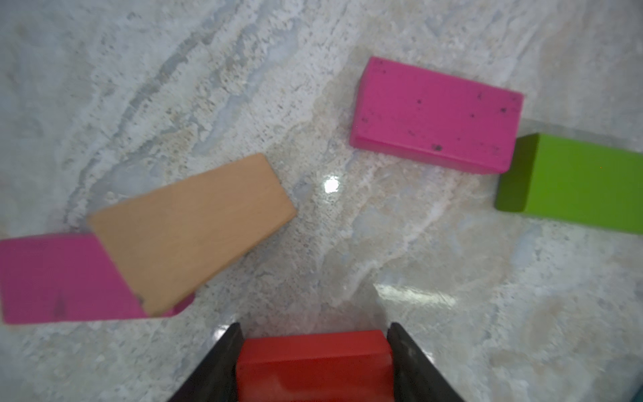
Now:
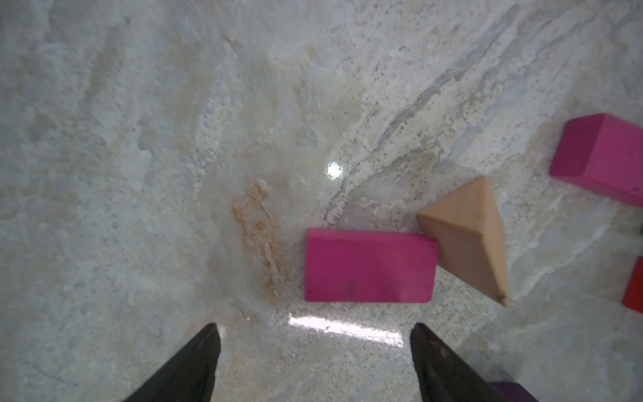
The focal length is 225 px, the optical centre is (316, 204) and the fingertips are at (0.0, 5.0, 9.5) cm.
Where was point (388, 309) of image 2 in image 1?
[163, 327]
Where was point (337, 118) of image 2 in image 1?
[63, 103]
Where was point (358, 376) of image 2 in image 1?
out of view
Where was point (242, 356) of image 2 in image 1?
out of view
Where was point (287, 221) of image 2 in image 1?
[19, 228]
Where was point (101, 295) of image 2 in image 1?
out of view
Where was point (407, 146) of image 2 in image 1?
[155, 127]
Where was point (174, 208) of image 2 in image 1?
out of view
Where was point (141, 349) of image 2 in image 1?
out of view
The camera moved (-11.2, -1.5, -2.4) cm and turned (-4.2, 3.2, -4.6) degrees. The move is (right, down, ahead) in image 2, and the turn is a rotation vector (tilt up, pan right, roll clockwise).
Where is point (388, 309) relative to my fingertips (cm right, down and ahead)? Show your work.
Match in image 1: (163, 327)
Lens distortion: small
Without the rotation = (163, 327) rotated by (4.2, -3.2, 4.6) degrees = (141, 298)
Parallax in x = 141 − 388 = -247 px
Pixels from centre = 141 − 316 = -175 px
Depth = (focal length × move right − pixels from centre × move ahead) / parallax = (225 × (-11.2) − (-175) × (-2.4)) / (-247) = (-2520 − 420) / (-247) = -2940 / (-247) = 11.9 cm
Right of the camera ≈ 3.8 cm
Down from the camera ≈ 5.2 cm
Offset = (right, down, depth) − fingertips = (3.8, 5.2, 11.9) − (0.0, 5.0, 9.5) = (3.8, 0.2, 2.4) cm
Between the fingers? no
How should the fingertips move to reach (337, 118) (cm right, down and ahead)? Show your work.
Match in image 1: (63, 103)
Lens distortion: small
Without the rotation = (63, 103) rotated by (4.2, -3.2, 4.6) degrees = (32, 51)
Parallax in x = 32 − 337 = -305 px
Pixels from centre = 32 − 316 = -284 px
Depth = (focal length × move right − pixels from centre × move ahead) / parallax = (225 × (-11.2) − (-284) × (-2.4)) / (-305) = (-2520 − 681.6) / (-305) = -3201.6 / (-305) = 10.5 cm
Right of the camera ≈ 1.0 cm
Down from the camera ≈ -3.7 cm
Offset = (right, down, depth) − fingertips = (1.0, -3.7, 10.5) − (0.0, 5.0, 9.5) = (1.0, -8.7, 1.0) cm
Between the fingers? no
